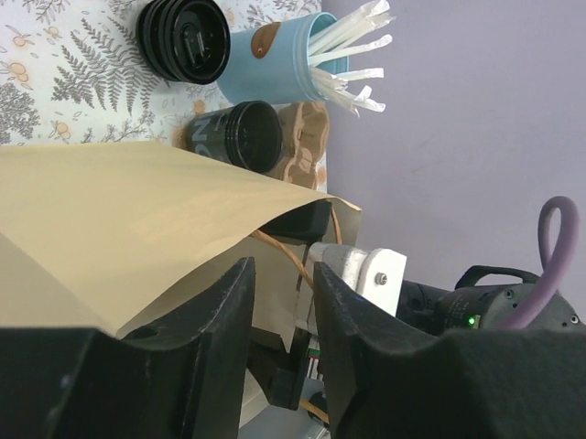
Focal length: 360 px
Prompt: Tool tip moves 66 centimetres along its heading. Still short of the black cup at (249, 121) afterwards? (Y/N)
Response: N

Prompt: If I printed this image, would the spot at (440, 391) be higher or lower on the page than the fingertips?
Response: lower

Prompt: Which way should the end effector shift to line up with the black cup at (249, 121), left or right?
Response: left

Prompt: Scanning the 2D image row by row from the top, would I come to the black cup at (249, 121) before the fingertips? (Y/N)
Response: Y

